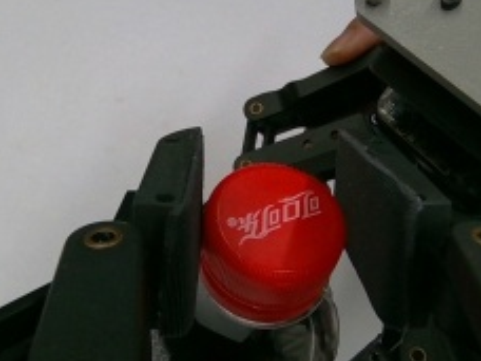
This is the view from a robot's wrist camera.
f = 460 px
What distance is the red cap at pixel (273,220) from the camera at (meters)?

Close to 0.094 meters.

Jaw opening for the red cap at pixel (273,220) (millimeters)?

Looks like 27 millimeters.

